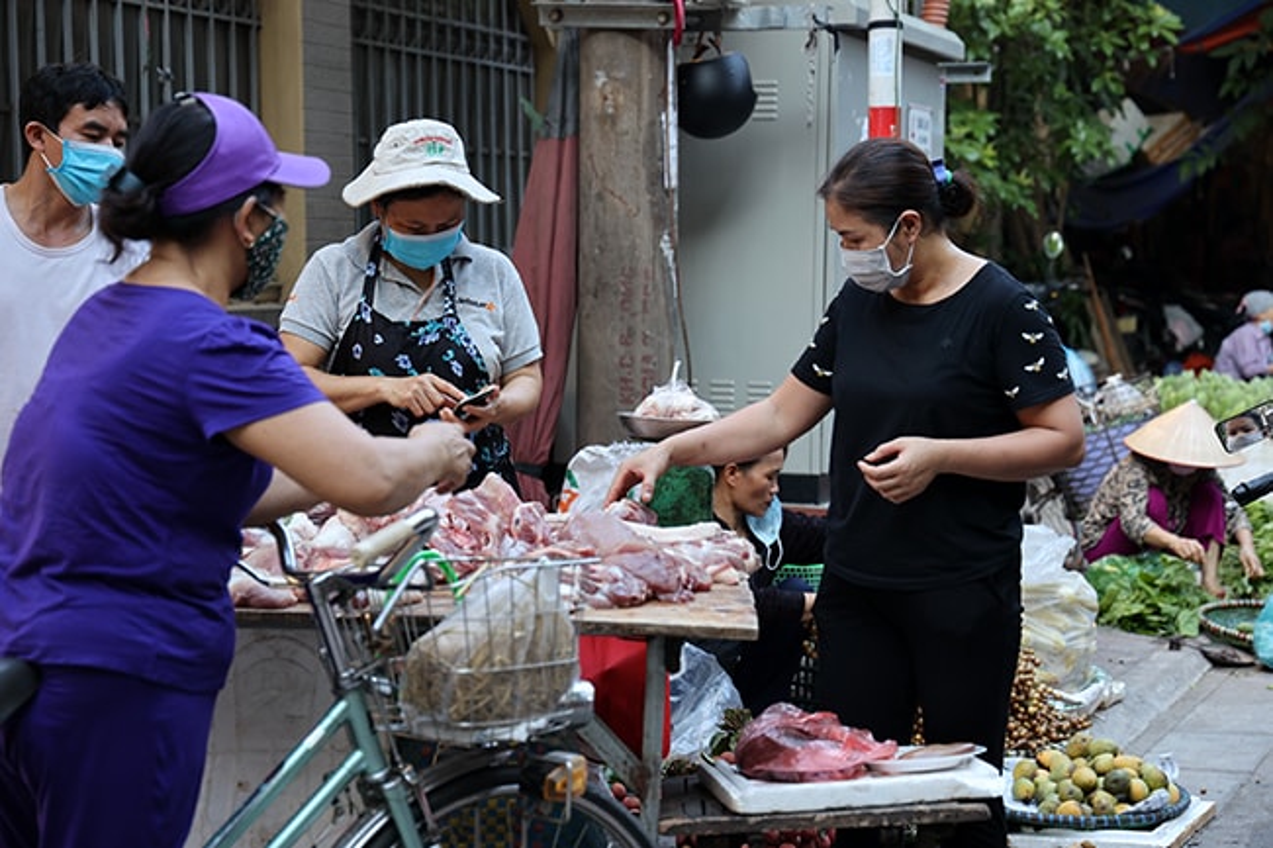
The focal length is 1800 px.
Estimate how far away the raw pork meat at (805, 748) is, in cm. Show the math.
Edge pixels: (739, 733), (894, 756)
Actual size ≈ 37.4 cm
Size in the image = √((894 - 739)² + (756 - 733)²) = 157 px
Distance = focal length × actual size / size in the image = 1800 × 37.4 / 157 = 428.8 cm
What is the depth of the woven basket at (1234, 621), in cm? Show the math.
Edge pixels: (1197, 611), (1260, 611)
Actual size ≈ 30.3 cm
Size in the image = 1260 - 1197 = 63 px
Distance = focal length × actual size / size in the image = 1800 × 30.3 / 63 = 865.7 cm
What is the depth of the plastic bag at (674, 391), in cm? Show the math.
Edge pixels: (632, 414), (719, 414)
Actual size ≈ 28.5 cm
Size in the image = 719 - 632 = 87 px
Distance = focal length × actual size / size in the image = 1800 × 28.5 / 87 = 589.7 cm
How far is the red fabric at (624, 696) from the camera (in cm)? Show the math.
Edge pixels: (637, 639), (637, 754)
Actual size ≈ 28.3 cm
Size in the image = 754 - 639 = 115 px
Distance = focal length × actual size / size in the image = 1800 × 28.3 / 115 = 443.0 cm
